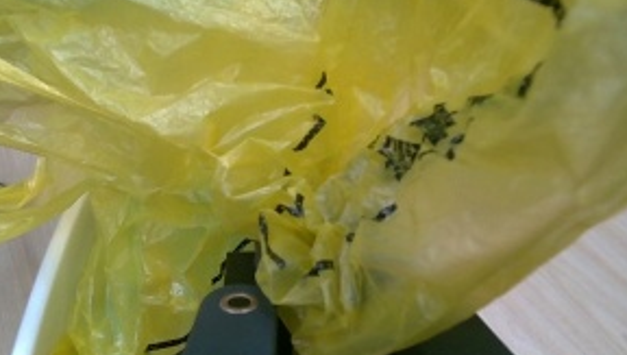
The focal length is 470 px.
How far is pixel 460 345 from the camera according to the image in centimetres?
6.7

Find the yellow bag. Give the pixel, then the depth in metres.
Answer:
(371,218), 0.070 metres

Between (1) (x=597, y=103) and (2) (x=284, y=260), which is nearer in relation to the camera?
(1) (x=597, y=103)

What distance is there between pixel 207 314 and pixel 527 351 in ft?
0.979

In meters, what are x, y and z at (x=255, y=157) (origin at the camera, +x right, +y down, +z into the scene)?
(-0.013, -0.004, 0.101)

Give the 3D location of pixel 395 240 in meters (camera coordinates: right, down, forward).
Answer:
(0.011, 0.009, 0.066)

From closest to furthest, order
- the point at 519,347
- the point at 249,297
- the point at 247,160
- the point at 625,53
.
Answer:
the point at 625,53 → the point at 249,297 → the point at 247,160 → the point at 519,347

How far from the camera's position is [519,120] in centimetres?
5.7

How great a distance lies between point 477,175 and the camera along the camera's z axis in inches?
2.39

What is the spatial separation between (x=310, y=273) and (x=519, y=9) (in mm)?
48

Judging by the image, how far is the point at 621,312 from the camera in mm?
340

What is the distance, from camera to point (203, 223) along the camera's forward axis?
0.380ft

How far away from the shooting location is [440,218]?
0.207 feet

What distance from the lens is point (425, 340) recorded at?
2.68 inches

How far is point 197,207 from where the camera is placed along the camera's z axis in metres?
0.117

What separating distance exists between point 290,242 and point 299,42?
2.52 inches

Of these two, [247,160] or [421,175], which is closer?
[421,175]

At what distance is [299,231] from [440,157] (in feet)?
0.102
